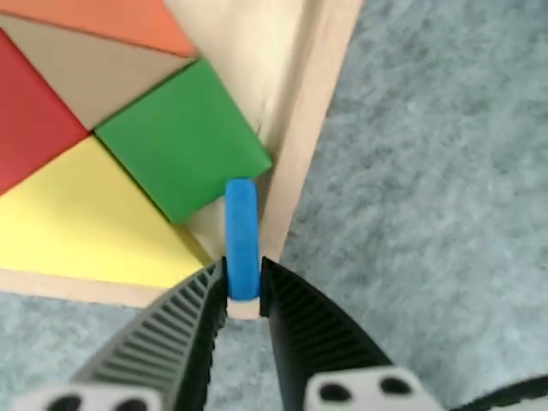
From this photo, how wide is the green square at x=183, y=139? I need it in cm. A rough figure will do.
3 cm
How far apart are the square wooden tray at x=275, y=51 and the yellow triangle at x=77, y=220 in real space, point to point? I need it in cm. A rough figure will do.
7 cm
From this vantage point, how far off is the green square at x=183, y=139? I need it in cm. A rough figure will do.
10 cm
What's the camera's distance to the yellow triangle at x=77, y=220? I need it in cm. A rough figure will do.
11 cm
please estimate depth for the square wooden tray at x=275, y=51
I need it in cm. A rough figure will do.
9 cm
